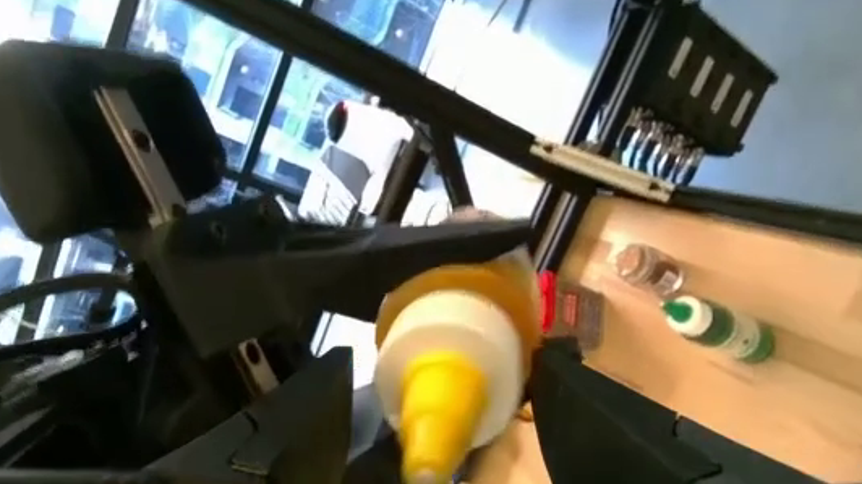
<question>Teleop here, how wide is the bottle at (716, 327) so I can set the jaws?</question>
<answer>About 3.0 centimeters</answer>
